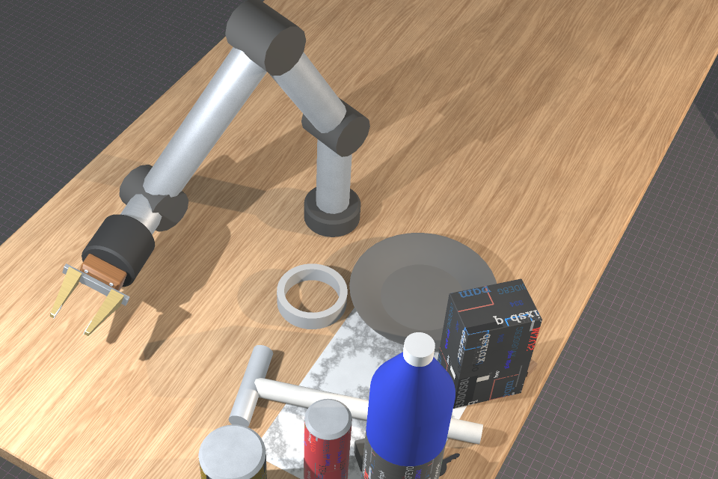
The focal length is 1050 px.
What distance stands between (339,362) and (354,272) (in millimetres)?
139

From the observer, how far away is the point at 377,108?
171.6 centimetres

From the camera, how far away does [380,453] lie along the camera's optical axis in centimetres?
110.7

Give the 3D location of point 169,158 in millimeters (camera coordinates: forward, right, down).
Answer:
(1321, -239, -102)

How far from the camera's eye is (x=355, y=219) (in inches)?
59.74

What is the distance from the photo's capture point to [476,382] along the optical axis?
1.306 meters

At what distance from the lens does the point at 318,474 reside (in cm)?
121.0

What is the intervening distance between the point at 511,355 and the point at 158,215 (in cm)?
48.8

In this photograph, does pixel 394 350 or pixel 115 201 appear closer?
pixel 394 350

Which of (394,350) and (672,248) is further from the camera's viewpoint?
(672,248)

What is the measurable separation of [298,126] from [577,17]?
589 mm

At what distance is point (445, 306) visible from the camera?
4.733 ft

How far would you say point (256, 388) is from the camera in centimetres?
131.8

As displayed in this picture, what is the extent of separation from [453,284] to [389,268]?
9.3cm

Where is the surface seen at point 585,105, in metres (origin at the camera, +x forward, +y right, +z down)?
(1.746, 0.378, -0.222)

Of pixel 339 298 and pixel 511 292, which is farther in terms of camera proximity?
pixel 339 298

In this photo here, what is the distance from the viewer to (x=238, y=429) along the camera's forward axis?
3.858 ft
